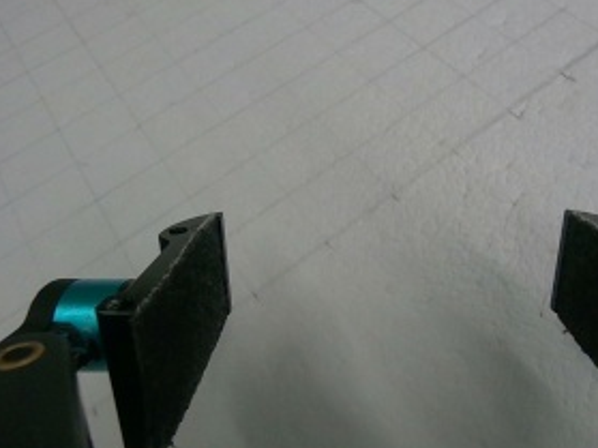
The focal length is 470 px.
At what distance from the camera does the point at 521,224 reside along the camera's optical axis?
12.1cm

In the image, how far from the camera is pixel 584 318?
82mm

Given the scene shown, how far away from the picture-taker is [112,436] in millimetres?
115

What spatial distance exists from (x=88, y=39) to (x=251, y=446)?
0.172 m

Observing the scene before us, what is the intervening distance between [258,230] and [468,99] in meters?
0.078

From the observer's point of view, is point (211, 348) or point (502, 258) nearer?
point (211, 348)

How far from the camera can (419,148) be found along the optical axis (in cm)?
13.9

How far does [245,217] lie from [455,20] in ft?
0.344

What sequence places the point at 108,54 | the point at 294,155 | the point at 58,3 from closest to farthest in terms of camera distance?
the point at 294,155 < the point at 108,54 < the point at 58,3

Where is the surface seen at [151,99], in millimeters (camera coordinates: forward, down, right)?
(173, -45, -53)

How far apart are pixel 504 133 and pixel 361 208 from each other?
50mm

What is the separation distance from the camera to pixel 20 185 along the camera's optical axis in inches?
6.45

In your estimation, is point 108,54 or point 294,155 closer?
point 294,155

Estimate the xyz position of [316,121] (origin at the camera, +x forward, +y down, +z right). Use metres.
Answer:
(0.153, -0.034, 0.006)

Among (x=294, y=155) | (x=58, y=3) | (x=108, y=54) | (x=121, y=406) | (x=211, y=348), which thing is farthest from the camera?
(x=58, y=3)

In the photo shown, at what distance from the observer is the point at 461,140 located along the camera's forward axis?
138mm

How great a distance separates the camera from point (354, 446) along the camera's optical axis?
0.103 meters

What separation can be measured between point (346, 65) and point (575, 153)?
8.0 centimetres

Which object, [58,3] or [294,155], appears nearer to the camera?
[294,155]

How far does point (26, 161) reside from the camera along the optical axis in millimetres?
169

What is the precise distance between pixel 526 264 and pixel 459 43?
0.278 feet

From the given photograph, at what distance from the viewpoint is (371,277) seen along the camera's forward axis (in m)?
0.122

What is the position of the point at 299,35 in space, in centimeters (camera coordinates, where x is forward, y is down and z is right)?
(17.5, -7.1, 0.0)
